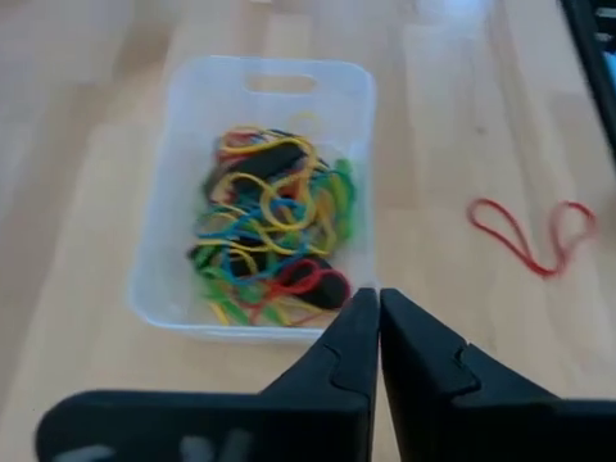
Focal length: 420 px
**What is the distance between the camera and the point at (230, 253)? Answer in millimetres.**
285 millimetres

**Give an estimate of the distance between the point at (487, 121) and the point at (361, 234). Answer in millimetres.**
175 millimetres

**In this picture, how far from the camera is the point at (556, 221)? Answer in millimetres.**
340 millimetres

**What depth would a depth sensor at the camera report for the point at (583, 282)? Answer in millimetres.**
317 millimetres

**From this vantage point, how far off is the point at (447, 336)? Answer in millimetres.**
76 millimetres

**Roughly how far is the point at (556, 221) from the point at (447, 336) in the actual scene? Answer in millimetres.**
322 millimetres

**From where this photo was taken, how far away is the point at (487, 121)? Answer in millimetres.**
386 millimetres

